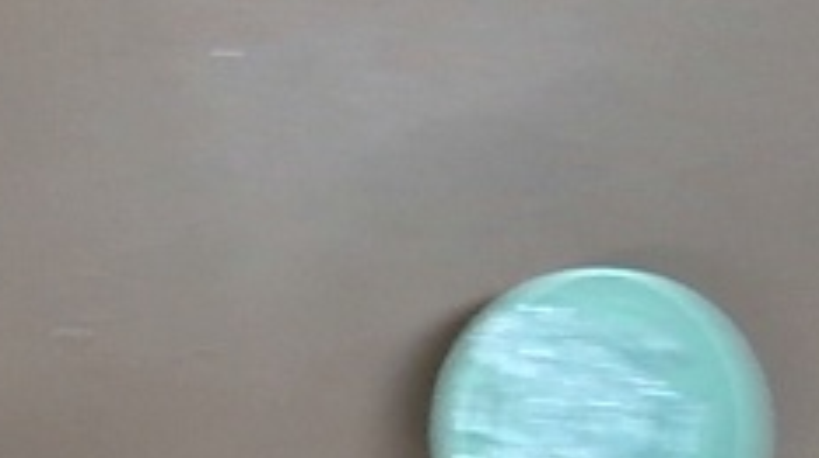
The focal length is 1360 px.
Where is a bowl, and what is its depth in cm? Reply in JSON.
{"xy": [607, 431], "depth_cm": 58.4}
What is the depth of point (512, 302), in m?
0.569
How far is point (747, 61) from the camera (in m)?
0.626
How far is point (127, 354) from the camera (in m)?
0.594
